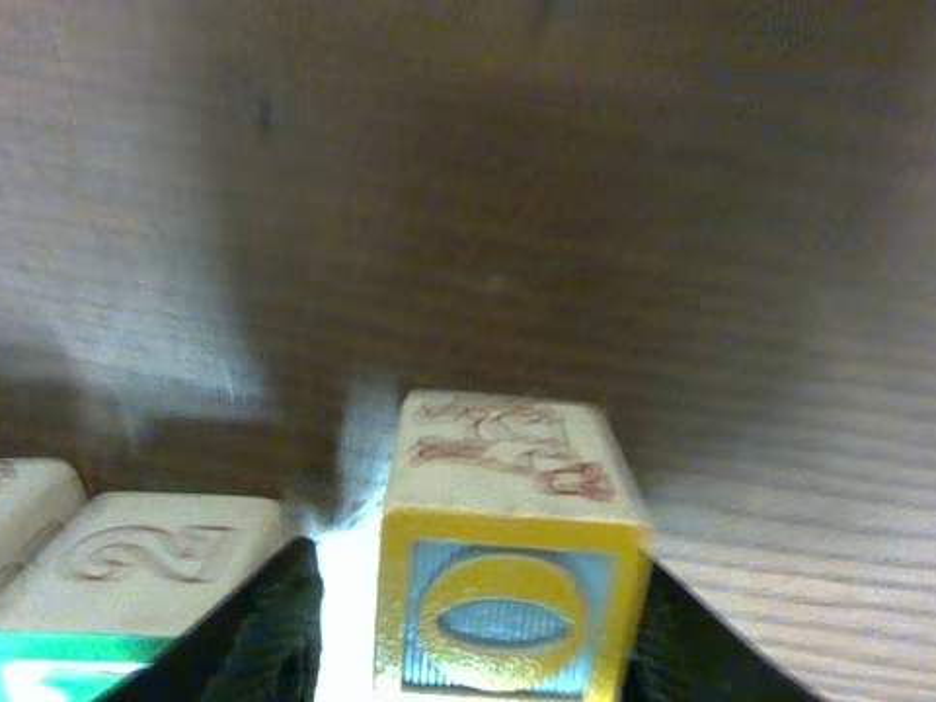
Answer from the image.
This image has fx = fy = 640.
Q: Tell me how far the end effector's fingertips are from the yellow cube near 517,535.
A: From the fingertips, the distance to the yellow cube near 517,535 comes to 0.031 m.
